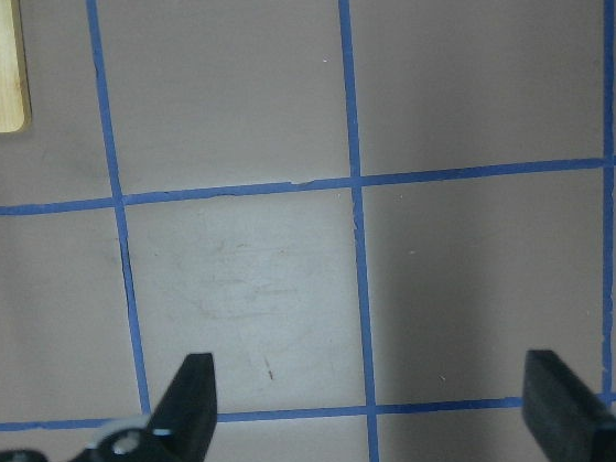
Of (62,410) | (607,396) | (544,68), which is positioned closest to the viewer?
(544,68)

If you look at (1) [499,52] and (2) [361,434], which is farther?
(2) [361,434]

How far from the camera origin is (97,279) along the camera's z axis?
533mm

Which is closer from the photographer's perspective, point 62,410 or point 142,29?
point 142,29

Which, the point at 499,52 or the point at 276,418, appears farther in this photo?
the point at 276,418

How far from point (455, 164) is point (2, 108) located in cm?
43.7

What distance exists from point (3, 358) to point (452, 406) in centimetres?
47.1

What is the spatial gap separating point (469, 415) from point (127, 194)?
1.346 feet

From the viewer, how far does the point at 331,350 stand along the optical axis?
522 millimetres

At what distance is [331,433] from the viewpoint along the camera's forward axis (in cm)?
53.5

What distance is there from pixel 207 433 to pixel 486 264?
1.347 ft

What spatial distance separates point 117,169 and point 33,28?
0.498ft

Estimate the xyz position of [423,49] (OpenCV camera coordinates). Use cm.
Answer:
(10.7, -16.8, 47.2)

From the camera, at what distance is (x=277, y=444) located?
1.780 feet

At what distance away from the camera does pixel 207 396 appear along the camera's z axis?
13.7cm

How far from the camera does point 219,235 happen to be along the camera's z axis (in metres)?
0.515

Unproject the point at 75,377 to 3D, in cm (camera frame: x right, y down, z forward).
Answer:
(-24.4, 15.4, 55.1)

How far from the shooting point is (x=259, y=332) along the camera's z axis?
526mm

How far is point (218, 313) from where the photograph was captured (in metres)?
0.527

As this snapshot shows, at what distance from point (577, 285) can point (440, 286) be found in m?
0.133

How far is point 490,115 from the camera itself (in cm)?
47.5

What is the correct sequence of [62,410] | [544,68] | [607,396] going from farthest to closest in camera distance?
[62,410] → [607,396] → [544,68]

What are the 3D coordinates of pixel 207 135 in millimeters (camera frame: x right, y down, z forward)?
(-96, -92, 502)
